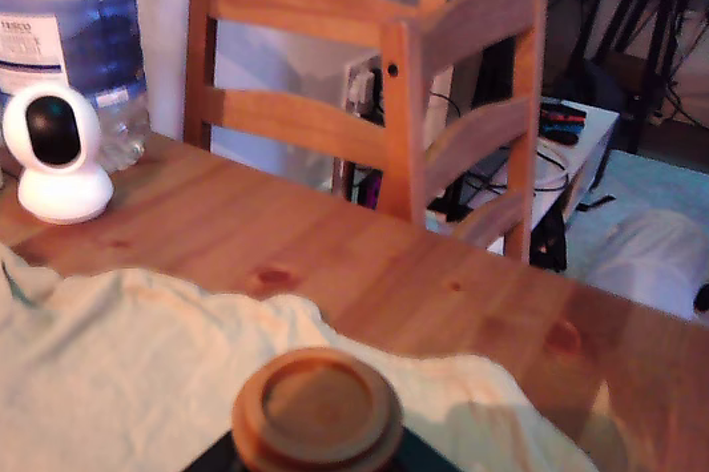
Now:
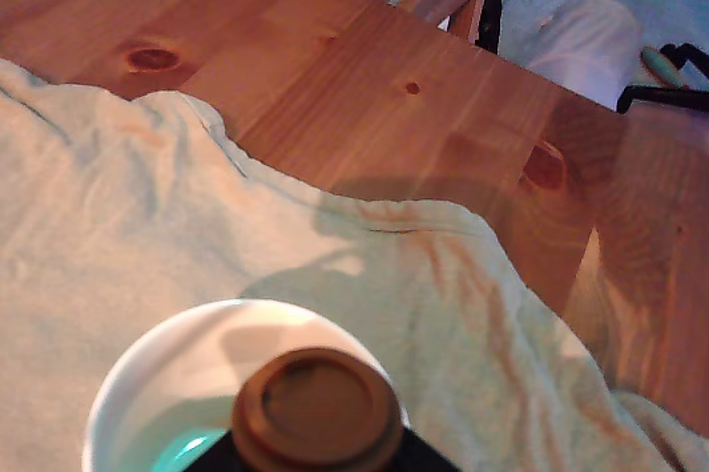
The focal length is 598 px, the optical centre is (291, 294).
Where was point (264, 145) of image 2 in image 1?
[348, 326]
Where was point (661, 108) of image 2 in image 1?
out of view
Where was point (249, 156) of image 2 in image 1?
[337, 333]
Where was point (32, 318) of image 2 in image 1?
[199, 432]
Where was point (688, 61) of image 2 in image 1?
out of view
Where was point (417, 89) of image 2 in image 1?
[459, 288]
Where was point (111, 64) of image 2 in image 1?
[248, 281]
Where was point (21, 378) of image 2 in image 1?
hidden
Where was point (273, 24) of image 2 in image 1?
[353, 251]
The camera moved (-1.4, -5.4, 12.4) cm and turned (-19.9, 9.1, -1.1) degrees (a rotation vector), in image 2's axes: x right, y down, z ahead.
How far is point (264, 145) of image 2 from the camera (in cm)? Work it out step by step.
In image 1: (348, 326)
Lens distortion: small
Without the rotation = (348, 326) rotated by (19.9, -9.1, 1.1) degrees = (254, 113)
Parallax in y = 113 - 145 = -32 px
Pixels from centre = 113 - 294 = -181 px
Depth = (focal length * move down - pixels from centre * move ahead) / parallax = (598 * (-5.4) - (-181) * 12.4) / (-32) = (-3229.2 - (-2244.4)) / (-32) = -984.8 / (-32) = 30.8 cm
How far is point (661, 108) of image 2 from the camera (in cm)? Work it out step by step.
In image 1: out of view, so can't triangulate
Depth ~ 169.0 cm
